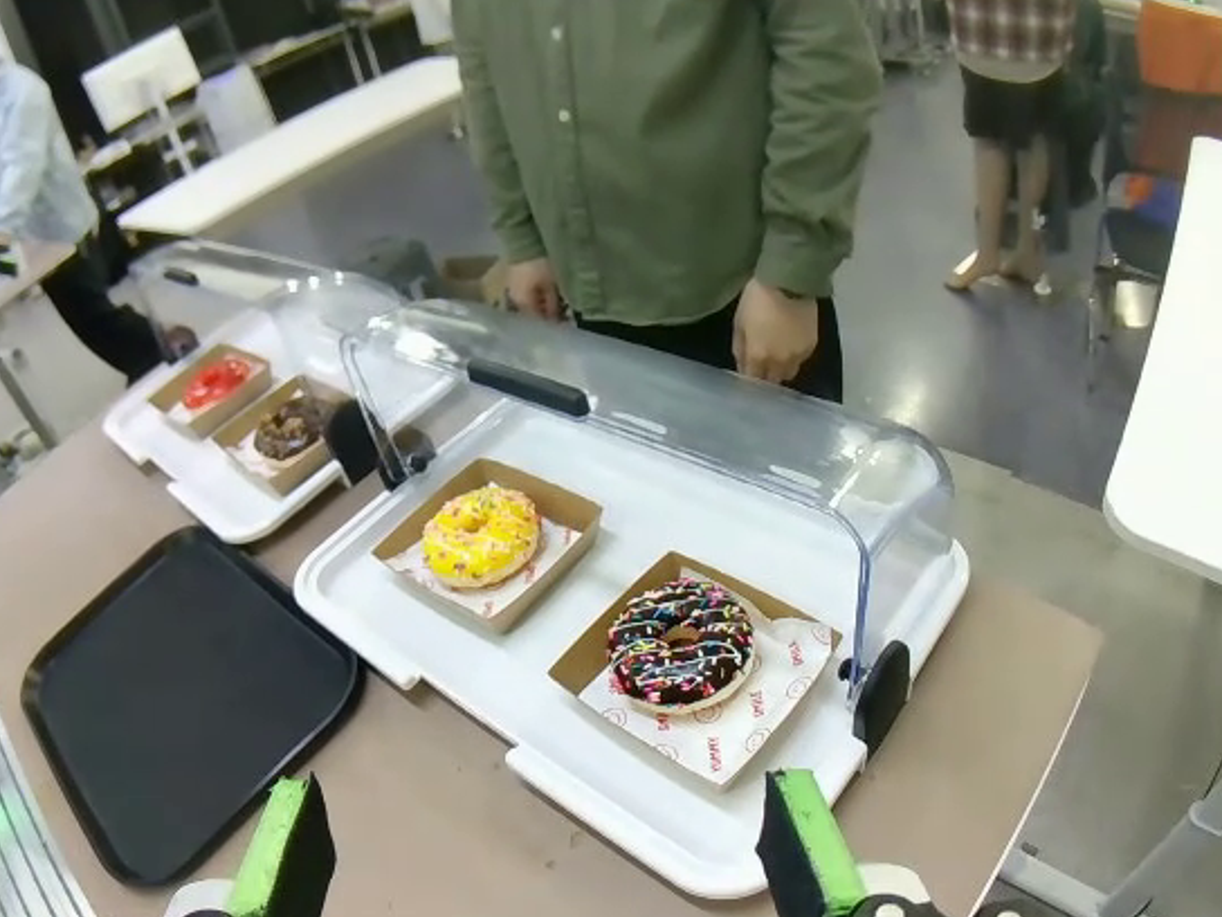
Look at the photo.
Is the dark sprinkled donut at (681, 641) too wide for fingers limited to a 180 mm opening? no
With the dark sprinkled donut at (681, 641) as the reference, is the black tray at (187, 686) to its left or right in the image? left
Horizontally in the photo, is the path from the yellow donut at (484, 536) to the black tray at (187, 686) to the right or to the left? left
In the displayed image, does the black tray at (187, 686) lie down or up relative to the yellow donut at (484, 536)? down
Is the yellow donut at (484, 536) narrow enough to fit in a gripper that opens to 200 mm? yes
